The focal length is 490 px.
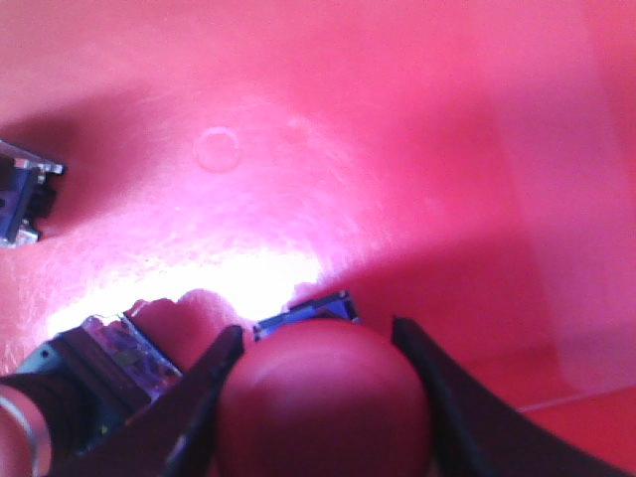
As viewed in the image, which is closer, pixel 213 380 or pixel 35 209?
pixel 213 380

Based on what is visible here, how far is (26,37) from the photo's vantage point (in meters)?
0.177

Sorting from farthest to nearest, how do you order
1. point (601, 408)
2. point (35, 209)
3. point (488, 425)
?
point (35, 209) → point (601, 408) → point (488, 425)

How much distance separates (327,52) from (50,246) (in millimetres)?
120

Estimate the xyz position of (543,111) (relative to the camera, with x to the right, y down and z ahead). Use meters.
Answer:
(0.073, -0.037, 0.159)

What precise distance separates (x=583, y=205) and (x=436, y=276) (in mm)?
51

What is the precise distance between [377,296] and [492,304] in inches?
1.46

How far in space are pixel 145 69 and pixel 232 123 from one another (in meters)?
0.037

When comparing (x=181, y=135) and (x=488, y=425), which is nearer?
(x=488, y=425)

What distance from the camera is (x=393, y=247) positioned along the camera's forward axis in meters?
0.163

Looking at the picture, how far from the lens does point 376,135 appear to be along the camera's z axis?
0.539ft

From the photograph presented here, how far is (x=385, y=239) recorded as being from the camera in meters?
0.164

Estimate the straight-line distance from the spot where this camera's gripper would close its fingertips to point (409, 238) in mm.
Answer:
61

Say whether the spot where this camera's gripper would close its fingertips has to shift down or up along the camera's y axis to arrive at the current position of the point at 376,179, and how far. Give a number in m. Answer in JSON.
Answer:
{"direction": "up", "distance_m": 0.048}

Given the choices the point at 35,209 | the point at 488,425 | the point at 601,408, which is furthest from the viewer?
the point at 35,209

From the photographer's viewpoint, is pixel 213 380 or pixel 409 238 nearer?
pixel 213 380

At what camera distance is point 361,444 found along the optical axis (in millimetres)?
79

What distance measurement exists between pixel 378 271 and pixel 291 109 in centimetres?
6.2

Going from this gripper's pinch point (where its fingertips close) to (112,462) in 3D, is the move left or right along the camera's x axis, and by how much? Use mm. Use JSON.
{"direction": "left", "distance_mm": 29}

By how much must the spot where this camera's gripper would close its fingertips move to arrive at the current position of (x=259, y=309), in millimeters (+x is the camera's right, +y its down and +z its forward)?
(-22, -4, 51)

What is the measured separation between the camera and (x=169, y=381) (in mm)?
161

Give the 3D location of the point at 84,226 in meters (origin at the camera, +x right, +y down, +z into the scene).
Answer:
(-0.082, 0.000, 0.175)

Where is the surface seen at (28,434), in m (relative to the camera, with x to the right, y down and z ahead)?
(-0.060, 0.044, 0.104)

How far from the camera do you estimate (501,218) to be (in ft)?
0.525

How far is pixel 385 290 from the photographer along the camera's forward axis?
16.4cm

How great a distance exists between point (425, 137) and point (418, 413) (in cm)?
10.2

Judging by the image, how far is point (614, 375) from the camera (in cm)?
15.6
